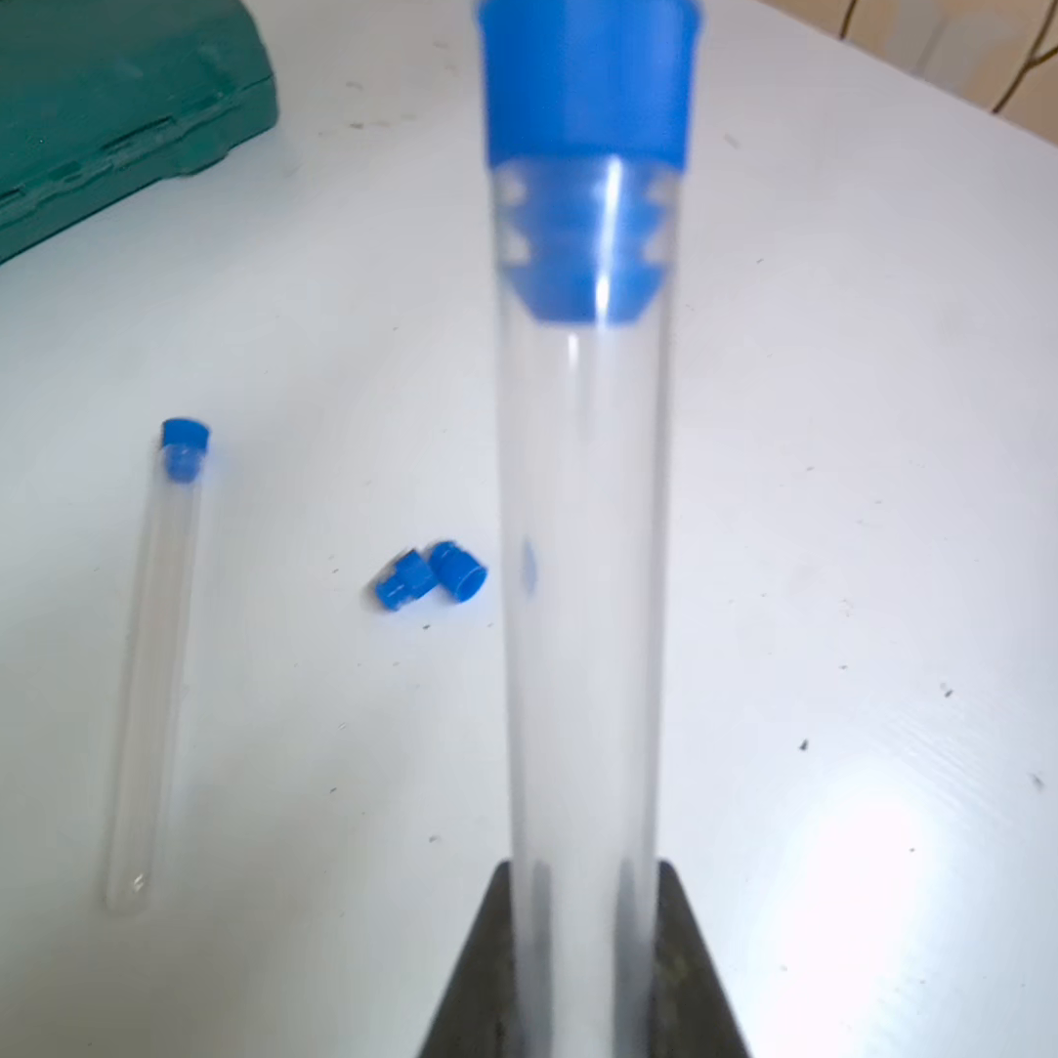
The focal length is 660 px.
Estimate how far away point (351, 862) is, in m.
0.205
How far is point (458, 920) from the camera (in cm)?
20.1
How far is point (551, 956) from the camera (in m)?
0.071
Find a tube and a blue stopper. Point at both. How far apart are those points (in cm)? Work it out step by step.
Tube: at (154, 670), depth ≈ 22.4 cm
Blue stopper: at (461, 572), depth ≈ 24.4 cm
Gap across the image ≈ 10.6 cm
Depth gap = 24.4 − 22.4 = 2.0 cm
Distance = √(gap across the image² + depth gap²) = √(10.6² + 2.0²) = 10.8 cm
